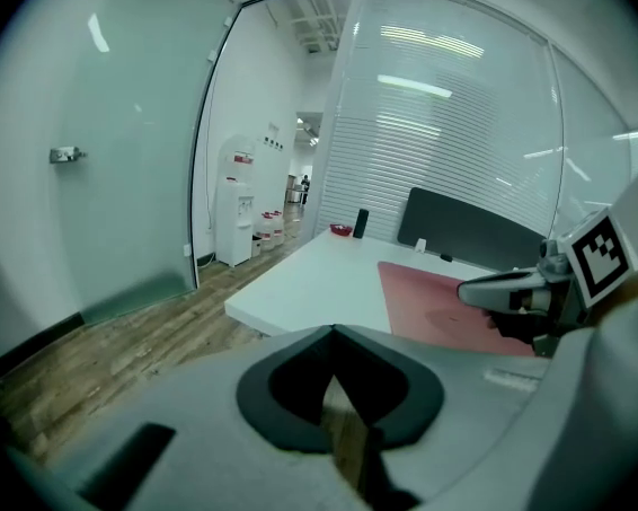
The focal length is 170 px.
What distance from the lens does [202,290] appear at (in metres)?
1.245

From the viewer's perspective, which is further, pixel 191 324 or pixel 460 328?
pixel 191 324

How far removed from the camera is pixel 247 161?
4.752 ft

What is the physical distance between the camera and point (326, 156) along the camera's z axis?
0.650m

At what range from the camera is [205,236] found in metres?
1.525

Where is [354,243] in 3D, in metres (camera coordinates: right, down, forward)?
(0.128, -0.044, 0.599)

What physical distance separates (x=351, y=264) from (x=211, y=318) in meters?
1.088

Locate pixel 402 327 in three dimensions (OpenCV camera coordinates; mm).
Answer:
(120, 106, 221)

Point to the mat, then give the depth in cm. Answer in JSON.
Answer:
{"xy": [424, 297], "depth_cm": 30.6}

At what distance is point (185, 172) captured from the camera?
892 millimetres

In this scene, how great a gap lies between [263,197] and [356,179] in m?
1.861

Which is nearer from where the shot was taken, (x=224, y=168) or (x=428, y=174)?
(x=428, y=174)

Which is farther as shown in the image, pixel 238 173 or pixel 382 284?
pixel 238 173

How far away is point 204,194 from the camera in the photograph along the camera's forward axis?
1.354m

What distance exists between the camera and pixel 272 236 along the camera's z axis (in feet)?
7.470

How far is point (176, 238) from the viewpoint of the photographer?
0.995 m

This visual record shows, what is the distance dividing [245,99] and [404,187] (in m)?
1.849

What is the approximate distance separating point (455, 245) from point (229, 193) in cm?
175.6
